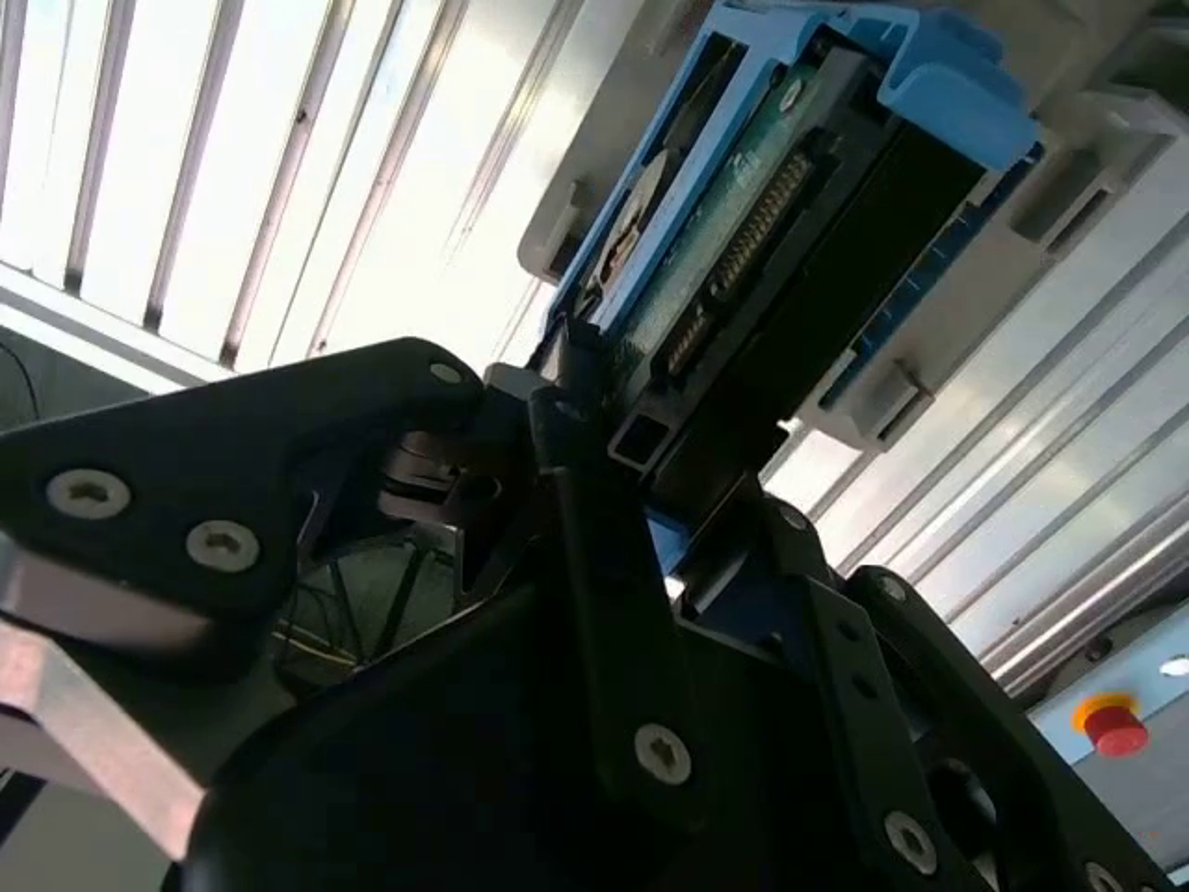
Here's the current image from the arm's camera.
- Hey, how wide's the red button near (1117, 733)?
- Approx. 1.1 inches.
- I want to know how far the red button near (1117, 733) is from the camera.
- Approx. 16.2 inches.
